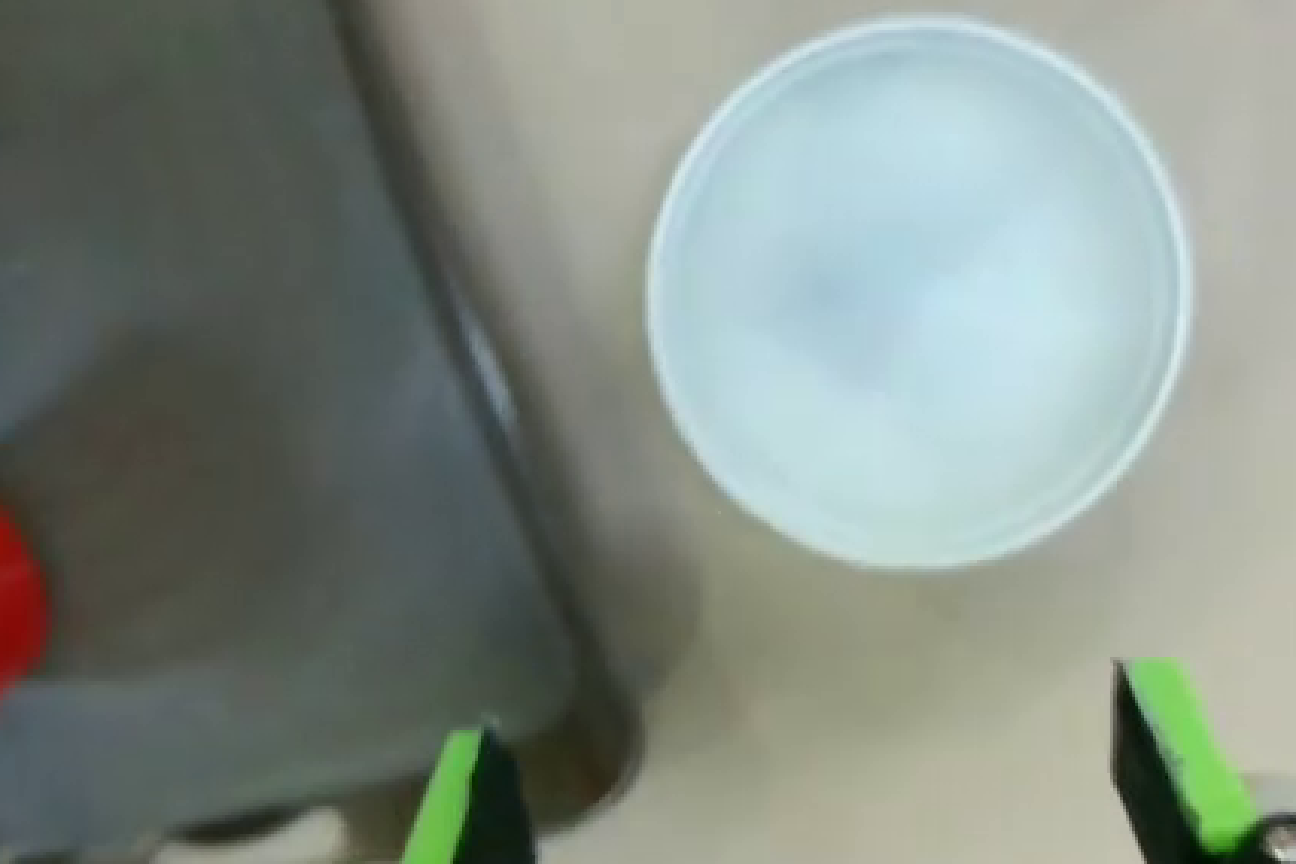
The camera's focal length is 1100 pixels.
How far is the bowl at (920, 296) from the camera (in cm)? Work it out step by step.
True size ~ 13.7 cm
Edge pixels: (917, 16), (917, 570)
Apparent size = 570 - 16 = 554 px
Depth = focal length * true size / apparent size = 1100 * 13.7 / 554 = 27.2 cm
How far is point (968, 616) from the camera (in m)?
0.281
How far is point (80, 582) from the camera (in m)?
0.265
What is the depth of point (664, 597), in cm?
27.6
